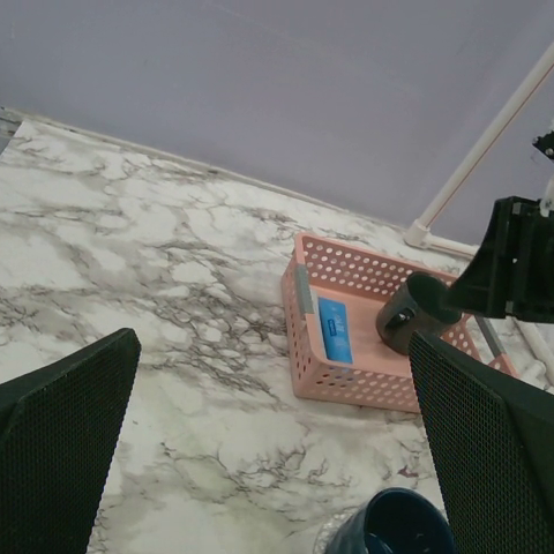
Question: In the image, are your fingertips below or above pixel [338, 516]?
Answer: Above.

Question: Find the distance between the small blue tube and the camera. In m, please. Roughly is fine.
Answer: 0.59 metres.

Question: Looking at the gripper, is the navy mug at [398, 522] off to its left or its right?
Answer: Right.

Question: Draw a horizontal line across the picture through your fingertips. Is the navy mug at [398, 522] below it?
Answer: Yes.

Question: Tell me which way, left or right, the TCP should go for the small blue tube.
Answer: Right.

